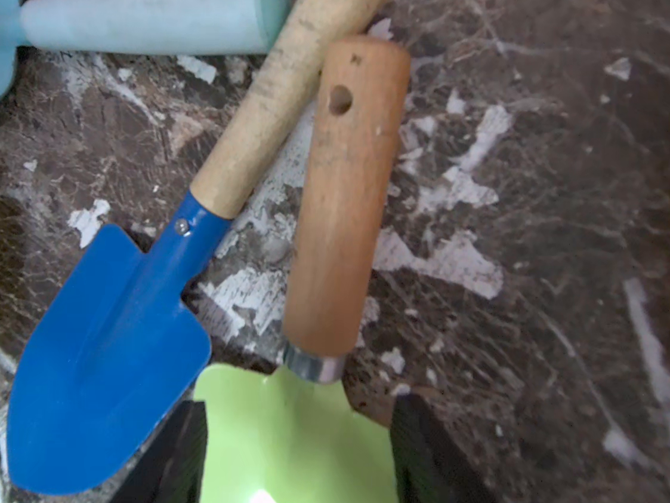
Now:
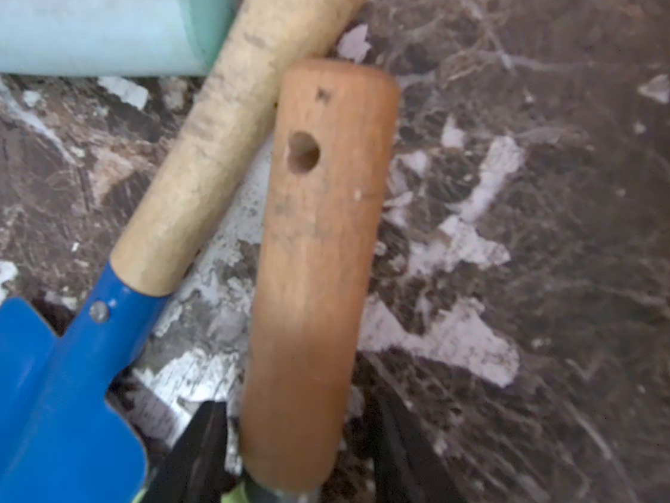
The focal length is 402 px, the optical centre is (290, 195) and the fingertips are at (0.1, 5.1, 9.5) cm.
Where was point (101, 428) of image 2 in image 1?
[174, 321]
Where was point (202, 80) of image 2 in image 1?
[262, 57]
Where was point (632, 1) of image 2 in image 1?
[601, 0]
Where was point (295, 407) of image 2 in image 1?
[328, 288]
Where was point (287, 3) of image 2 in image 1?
out of view
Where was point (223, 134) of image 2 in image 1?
[280, 93]
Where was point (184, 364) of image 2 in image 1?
[238, 279]
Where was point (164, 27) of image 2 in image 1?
[241, 15]
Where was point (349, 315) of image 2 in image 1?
[370, 220]
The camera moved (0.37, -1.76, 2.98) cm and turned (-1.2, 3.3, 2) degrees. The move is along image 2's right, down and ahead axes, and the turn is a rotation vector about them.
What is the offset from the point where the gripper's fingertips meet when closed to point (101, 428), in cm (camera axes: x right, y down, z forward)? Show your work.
In image 1: (174, 321)
Lens distortion: small
Without the rotation = (174, 321) rotated by (1.2, -3.3, -2) degrees = (154, 318)
Disparity in y = 318 - 428 = -110 px
Pixels from centre = 318 - 195 = 123 px
Depth = (focal length × move down - pixels from centre × move ahead) / disparity = (402 × (-1.76) - 123 × 2.98) / (-110) = (-707.52 - 366.54) / (-110) = -1074.06 / (-110) = 9.8 cm
Right of the camera ≈ -4.6 cm
Down from the camera ≈ 5.3 cm
From the fingertips = (right, down, depth) - fingertips = (-4.6, 5.3, 9.8) - (0.1, 5.1, 9.5) = (-4.7, 0.2, 0.3) cm
Between the fingers? maybe
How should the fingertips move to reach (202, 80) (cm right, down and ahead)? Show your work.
In image 1: (262, 57)
Lens distortion: small, but non-square pixels can throw off triangulation
Estimated depth ≈ 11.4 cm
Right of the camera ≈ -2.5 cm
Down from the camera ≈ -3.0 cm
From the fingertips = (right, down, depth) - fingertips = (-2.5, -3.0, 11.4) - (0.1, 5.1, 9.5) = (-2.6, -8.1, 1.9) cm
Between the fingers? no
